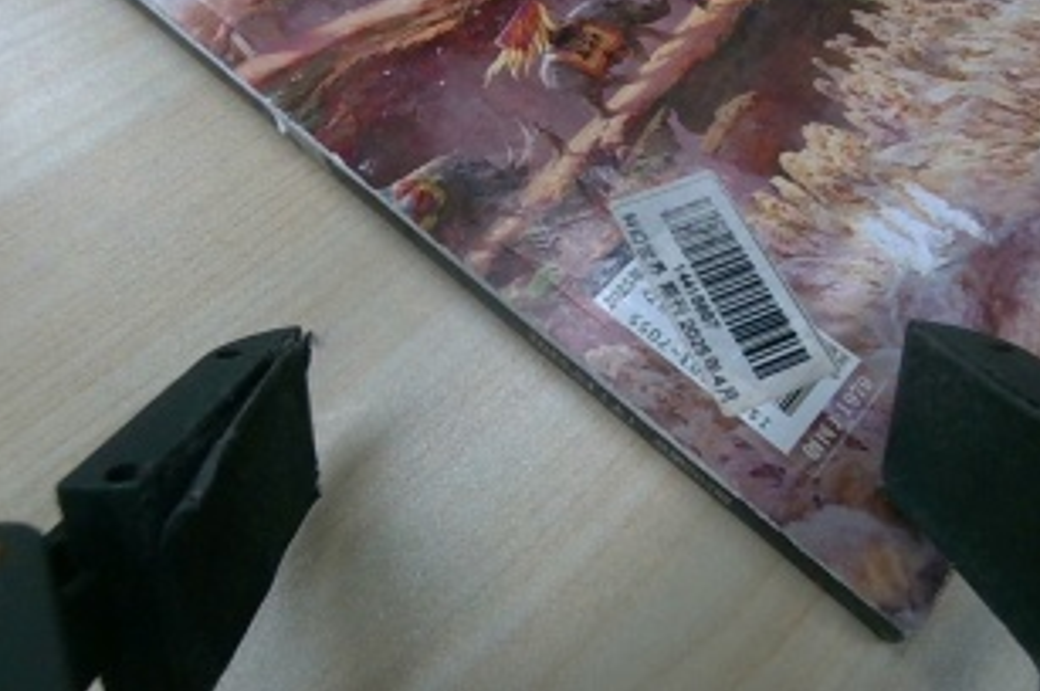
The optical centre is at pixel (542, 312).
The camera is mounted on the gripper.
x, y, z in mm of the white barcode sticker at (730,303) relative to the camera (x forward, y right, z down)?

113, 29, -1

